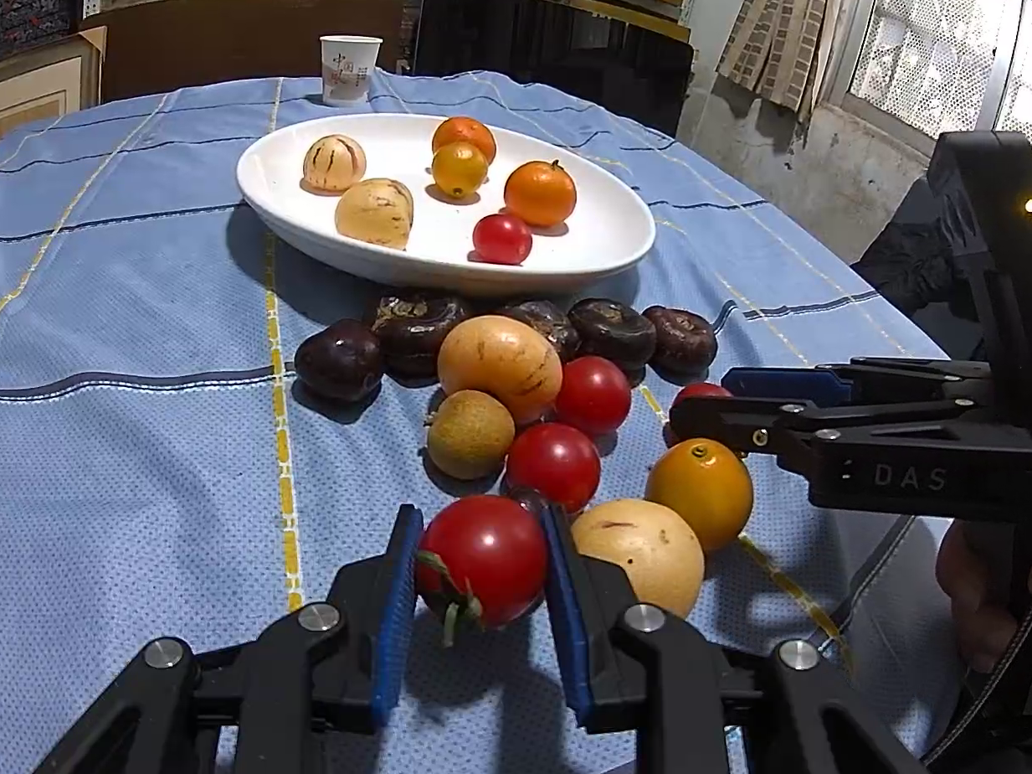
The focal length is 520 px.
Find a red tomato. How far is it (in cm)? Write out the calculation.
Position in the image: (553, 461)
Edge pixels: (512, 445), (598, 481)
Size in the image = √((598 - 512)² + (481 - 445)²) = 93 px
True size ≈ 2.9 cm
Distance = focal length · true size / size in the image = 520 · 2.9 / 93 = 16.2 cm
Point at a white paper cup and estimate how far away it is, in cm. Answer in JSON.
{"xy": [349, 56], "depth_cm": 47.3}
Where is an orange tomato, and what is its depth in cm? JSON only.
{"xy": [539, 192], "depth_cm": 29.6}
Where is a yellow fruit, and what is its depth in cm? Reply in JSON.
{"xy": [697, 479], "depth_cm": 14.9}
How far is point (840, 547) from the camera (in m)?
0.167
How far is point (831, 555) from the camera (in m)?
0.164
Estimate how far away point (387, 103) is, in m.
0.545
